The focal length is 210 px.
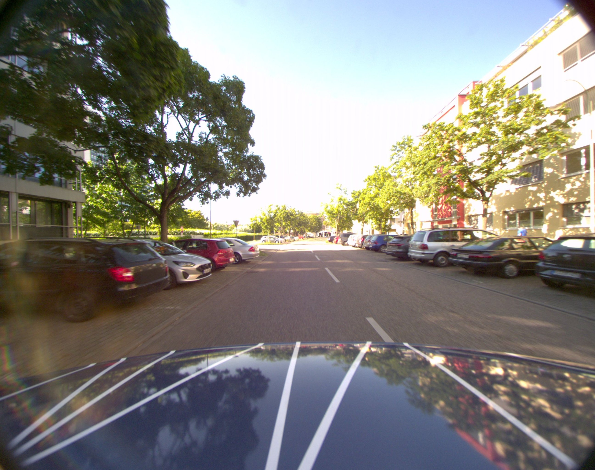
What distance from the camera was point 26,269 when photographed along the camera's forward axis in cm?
385

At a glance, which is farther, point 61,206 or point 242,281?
point 61,206

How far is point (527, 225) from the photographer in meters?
16.4

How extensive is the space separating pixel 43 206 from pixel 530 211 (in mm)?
36762

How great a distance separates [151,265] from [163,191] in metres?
11.7

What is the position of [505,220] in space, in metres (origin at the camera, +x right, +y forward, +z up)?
(17.80, 17.95, 1.44)

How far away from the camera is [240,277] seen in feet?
28.5

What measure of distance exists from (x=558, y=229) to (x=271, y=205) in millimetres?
30350

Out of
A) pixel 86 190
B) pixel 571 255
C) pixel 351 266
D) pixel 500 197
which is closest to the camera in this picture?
pixel 571 255

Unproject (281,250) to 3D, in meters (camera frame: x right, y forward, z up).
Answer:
(-1.89, 23.03, -1.51)

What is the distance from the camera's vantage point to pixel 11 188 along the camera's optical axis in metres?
12.6

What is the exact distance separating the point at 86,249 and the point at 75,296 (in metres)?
0.90

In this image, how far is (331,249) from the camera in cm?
2258

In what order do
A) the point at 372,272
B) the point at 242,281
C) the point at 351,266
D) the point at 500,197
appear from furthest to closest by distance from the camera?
the point at 500,197, the point at 351,266, the point at 372,272, the point at 242,281

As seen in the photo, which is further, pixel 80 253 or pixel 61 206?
pixel 61 206

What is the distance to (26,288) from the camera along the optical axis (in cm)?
360

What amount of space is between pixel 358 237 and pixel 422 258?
1340 centimetres

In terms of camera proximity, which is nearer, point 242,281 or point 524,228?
point 242,281

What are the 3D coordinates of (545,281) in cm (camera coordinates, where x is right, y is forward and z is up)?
(613, 519, -111)

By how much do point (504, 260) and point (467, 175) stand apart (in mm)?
11511

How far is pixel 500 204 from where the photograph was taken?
59.5ft

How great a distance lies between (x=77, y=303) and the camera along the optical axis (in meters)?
3.69

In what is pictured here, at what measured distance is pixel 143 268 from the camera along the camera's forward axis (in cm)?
436
